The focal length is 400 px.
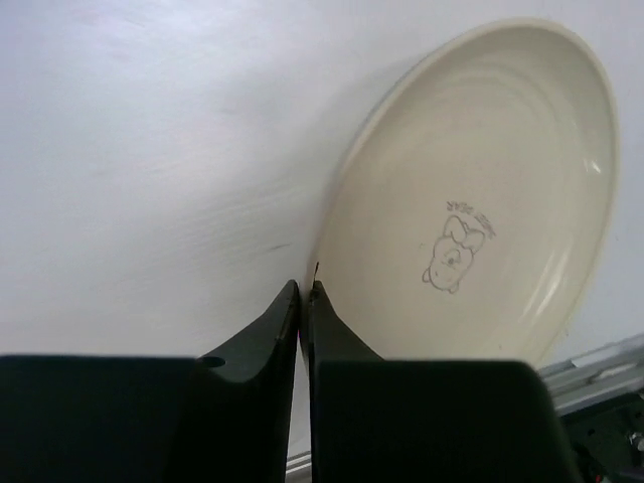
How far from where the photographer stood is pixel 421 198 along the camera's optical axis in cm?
17.6

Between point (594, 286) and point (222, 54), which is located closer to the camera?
point (222, 54)

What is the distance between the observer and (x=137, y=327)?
0.231 meters

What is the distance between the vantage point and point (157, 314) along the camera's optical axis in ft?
0.755

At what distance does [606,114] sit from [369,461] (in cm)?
24.5

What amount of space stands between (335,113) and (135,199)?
0.378ft

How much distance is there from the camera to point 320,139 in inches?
8.31

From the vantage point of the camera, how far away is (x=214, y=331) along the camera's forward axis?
23.9 cm

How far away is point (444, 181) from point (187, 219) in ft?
0.442

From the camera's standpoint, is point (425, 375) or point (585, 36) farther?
point (585, 36)

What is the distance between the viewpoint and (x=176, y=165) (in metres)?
0.205

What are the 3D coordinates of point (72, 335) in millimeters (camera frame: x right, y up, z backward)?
(-145, -51, -227)

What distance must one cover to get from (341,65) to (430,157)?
0.071 metres

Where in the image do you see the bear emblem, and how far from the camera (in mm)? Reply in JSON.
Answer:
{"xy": [450, 258], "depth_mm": 190}

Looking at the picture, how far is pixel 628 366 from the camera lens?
0.301 meters

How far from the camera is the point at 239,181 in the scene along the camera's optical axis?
212mm

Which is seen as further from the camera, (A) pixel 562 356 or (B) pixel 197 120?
(A) pixel 562 356

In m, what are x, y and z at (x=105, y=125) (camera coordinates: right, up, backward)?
(-0.108, 0.061, -0.193)

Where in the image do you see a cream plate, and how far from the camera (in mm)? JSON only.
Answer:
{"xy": [483, 192], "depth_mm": 187}
